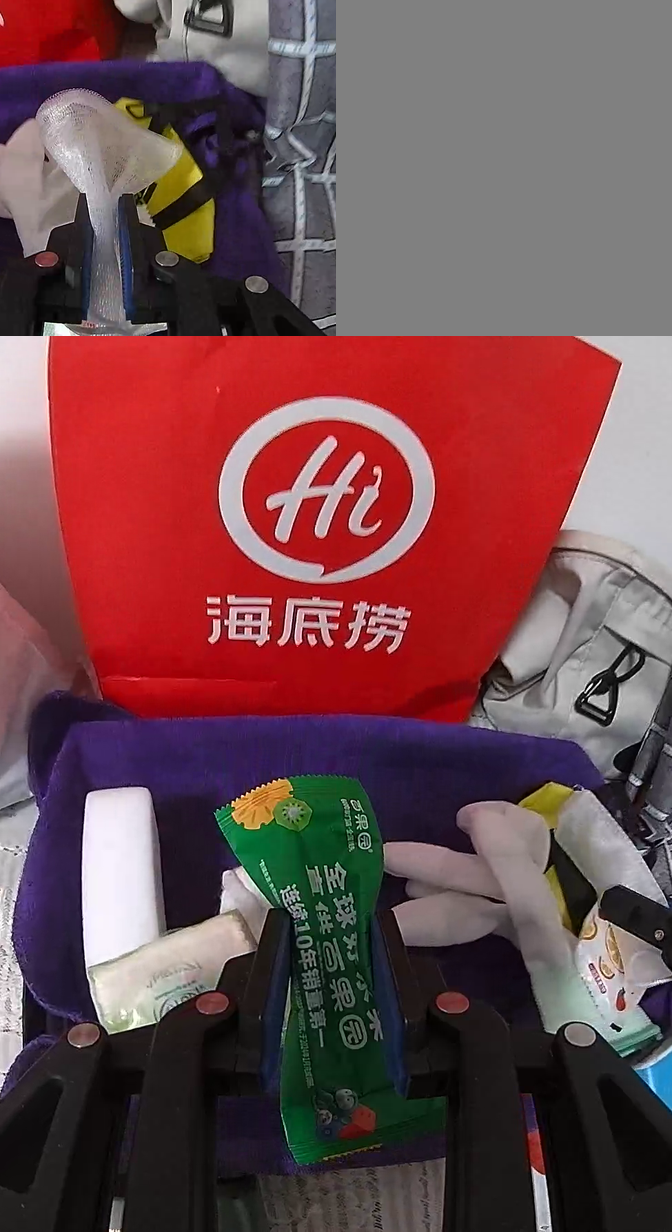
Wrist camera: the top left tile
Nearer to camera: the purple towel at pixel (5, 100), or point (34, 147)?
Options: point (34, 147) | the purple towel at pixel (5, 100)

point (34, 147)

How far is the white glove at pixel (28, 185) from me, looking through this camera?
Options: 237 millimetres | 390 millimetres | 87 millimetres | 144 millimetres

144 millimetres

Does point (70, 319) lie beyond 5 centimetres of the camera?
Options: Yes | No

Yes

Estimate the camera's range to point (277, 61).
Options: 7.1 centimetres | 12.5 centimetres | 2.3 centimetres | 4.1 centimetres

12.5 centimetres

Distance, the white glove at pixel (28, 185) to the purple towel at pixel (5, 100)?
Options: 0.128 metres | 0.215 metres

0.128 metres

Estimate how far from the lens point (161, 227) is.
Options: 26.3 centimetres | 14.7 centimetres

14.7 centimetres

